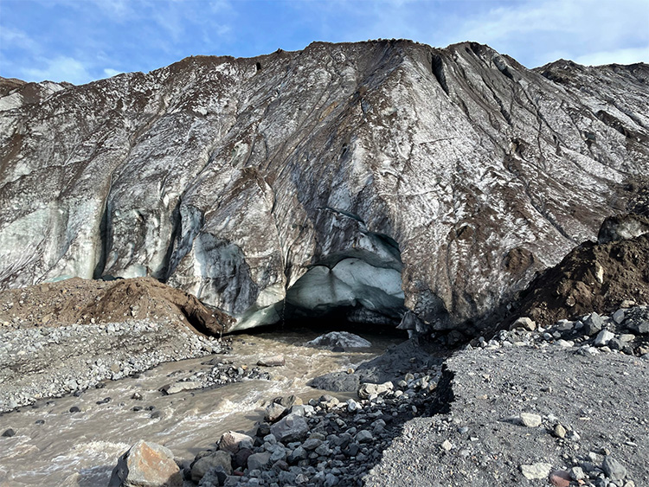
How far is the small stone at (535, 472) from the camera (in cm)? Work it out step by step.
Edges: (521, 472), (551, 468)
Physical size ≈ 31.9 cm
Size in pixels = √((551 - 521)² + (472 - 468)²) = 30 px
Focal length ≈ 440 px
Depth = focal length × physical size / size in pixels = 440 × 31.9 / 30 = 467.9 cm
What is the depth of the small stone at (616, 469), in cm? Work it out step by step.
Edges: (603, 459), (625, 478)
Physical size ≈ 28.8 cm
Size in pixels = √((625 - 603)² + (478 - 459)²) = 29 px
Depth = focal length × physical size / size in pixels = 440 × 28.8 / 29 = 437.0 cm
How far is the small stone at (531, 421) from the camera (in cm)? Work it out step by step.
Edges: (519, 416), (542, 421)
Physical size ≈ 29.0 cm
Size in pixels = √((542 - 519)² + (421 - 416)²) = 24 px
Depth = focal length × physical size / size in pixels = 440 × 29.0 / 24 = 531.7 cm
